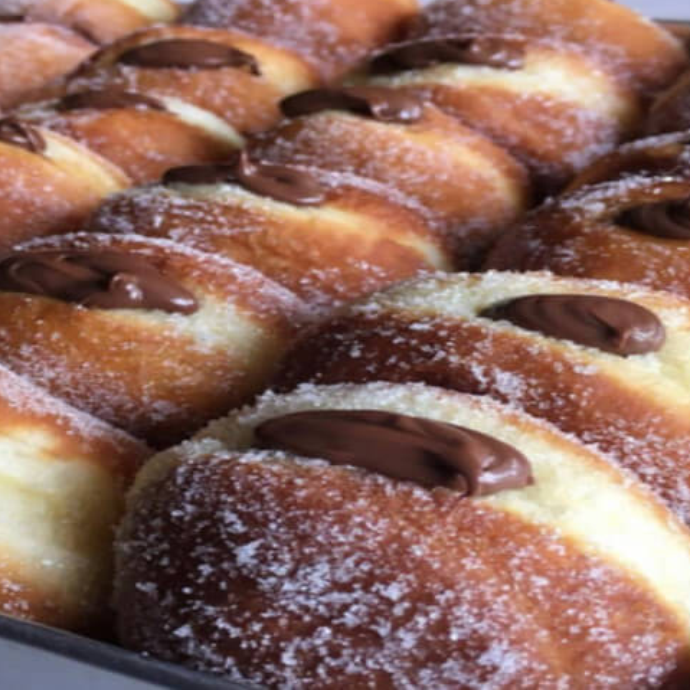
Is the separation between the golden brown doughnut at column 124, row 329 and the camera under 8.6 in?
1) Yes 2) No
2)
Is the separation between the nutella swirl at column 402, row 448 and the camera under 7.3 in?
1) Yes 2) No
2)
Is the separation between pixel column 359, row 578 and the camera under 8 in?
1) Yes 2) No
2)
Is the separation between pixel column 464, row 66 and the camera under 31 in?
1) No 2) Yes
2)
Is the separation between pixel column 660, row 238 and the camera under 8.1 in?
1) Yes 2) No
2)
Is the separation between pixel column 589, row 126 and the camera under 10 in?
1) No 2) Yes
1)
